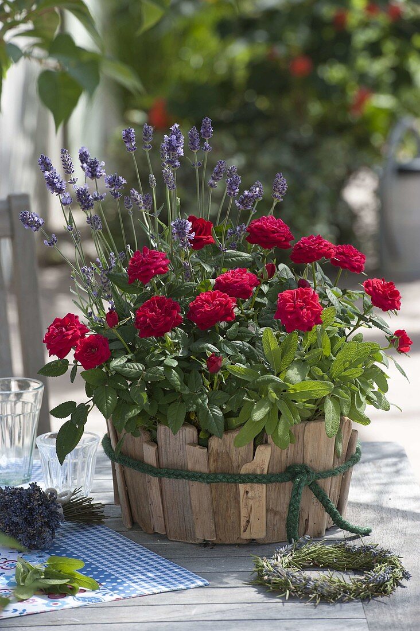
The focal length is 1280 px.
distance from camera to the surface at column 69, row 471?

The camera is 5.0 feet from the surface at column 69, row 471.

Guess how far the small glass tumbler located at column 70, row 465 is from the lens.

5.0 feet, roughly.

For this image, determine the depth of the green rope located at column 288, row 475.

Somewhere near 4.6 feet.

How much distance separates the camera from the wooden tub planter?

4.6 feet or so.

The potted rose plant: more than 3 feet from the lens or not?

yes

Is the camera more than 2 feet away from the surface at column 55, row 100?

yes

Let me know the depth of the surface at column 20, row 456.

That's 5.2 feet.

